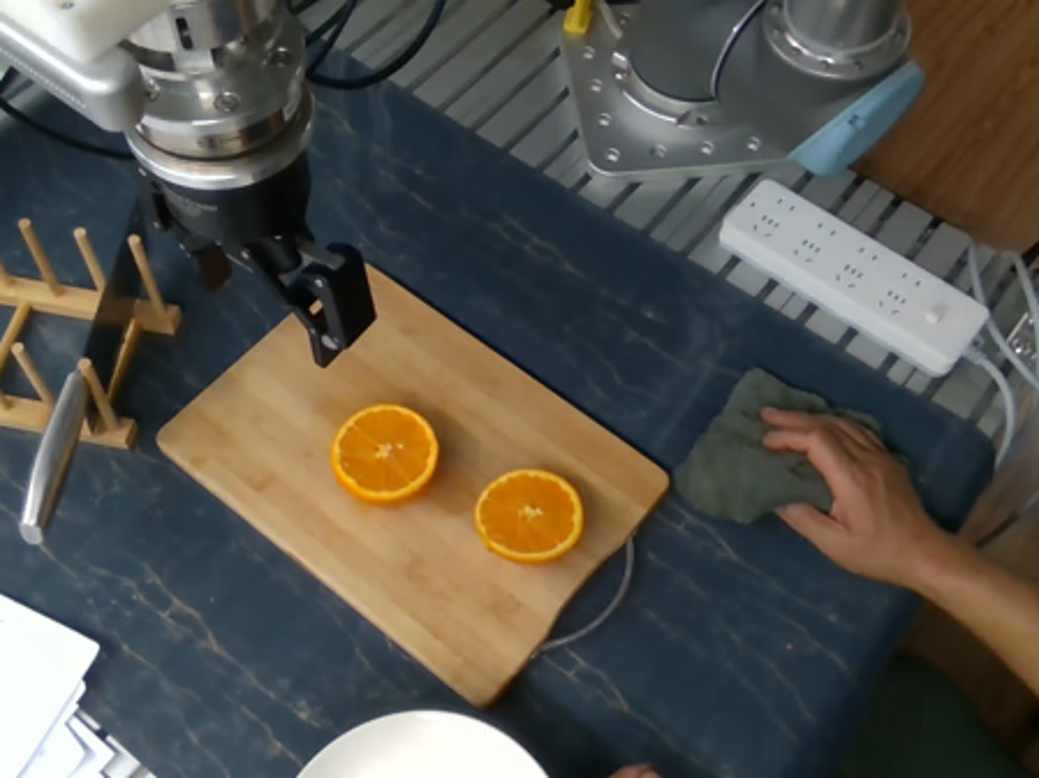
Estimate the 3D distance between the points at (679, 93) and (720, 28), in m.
0.09
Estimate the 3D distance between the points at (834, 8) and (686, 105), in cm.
22.2
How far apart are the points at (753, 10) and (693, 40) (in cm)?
5.6
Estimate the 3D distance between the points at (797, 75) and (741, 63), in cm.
6.8
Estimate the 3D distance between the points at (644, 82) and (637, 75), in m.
0.01
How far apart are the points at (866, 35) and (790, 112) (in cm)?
9.2
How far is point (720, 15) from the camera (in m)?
0.90
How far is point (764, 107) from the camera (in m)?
0.90
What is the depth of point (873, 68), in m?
0.82
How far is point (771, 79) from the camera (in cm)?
87.1
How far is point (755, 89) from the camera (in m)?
0.90
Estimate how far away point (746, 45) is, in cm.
89.2
